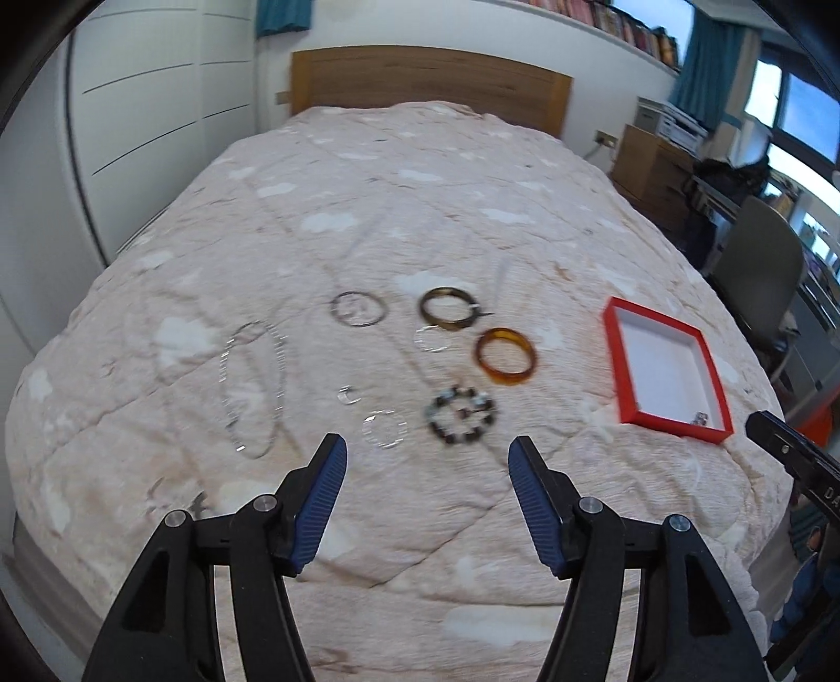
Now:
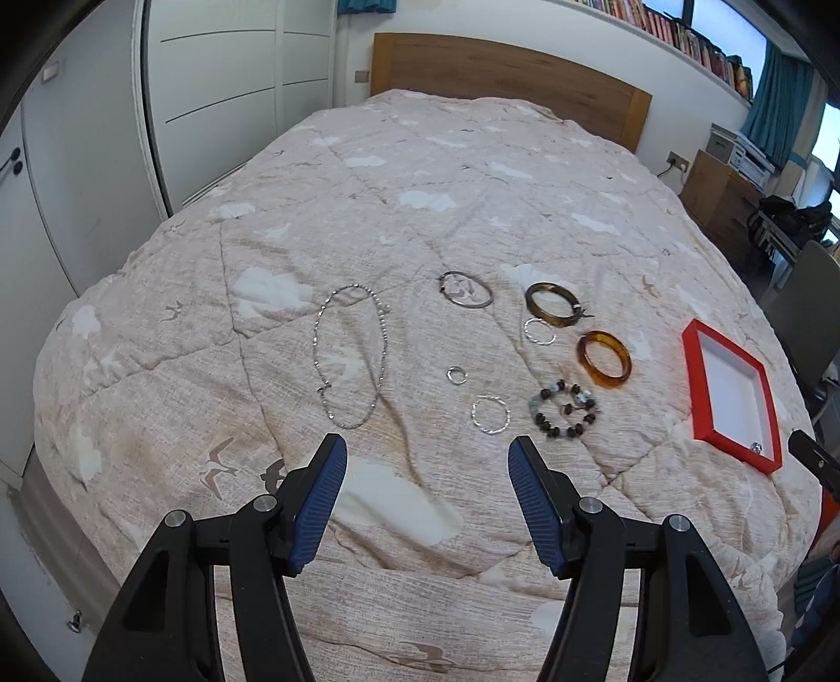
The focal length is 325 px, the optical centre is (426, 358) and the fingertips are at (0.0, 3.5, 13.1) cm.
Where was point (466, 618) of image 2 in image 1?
[373, 623]
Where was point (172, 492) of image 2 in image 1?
[123, 530]
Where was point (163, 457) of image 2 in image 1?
[113, 501]
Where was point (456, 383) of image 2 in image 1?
[348, 403]
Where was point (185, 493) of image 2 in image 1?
[131, 530]
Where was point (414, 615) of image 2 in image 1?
[321, 622]
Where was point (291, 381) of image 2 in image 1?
[204, 420]
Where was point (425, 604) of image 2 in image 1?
[332, 612]
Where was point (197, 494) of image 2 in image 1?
[140, 529]
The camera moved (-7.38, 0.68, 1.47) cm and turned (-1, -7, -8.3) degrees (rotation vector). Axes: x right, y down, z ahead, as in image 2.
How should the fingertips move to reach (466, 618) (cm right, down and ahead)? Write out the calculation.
Same point in image 1: (373, 623)
Lens distortion: too large to triangulate
Estimated depth ≈ 17.3 cm
Right of the camera ≈ 2.8 cm
Down from the camera ≈ 18.4 cm
Offset = (right, down, depth) − fingertips = (2.8, 18.4, 17.3) − (0.0, 3.5, 13.1) = (2.8, 14.9, 4.2) cm
Would closing now pinch that exact spot? no
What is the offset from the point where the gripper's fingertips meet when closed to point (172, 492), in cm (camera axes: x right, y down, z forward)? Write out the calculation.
Same point in image 1: (123, 530)
Lens distortion: too large to triangulate
Estimated depth ≈ 19.2 cm
Right of the camera ≈ -21.3 cm
Down from the camera ≈ 11.3 cm
Offset = (right, down, depth) − fingertips = (-21.3, 11.3, 19.2) − (0.0, 3.5, 13.1) = (-21.3, 7.8, 6.1) cm
Would closing now pinch that exact spot? no
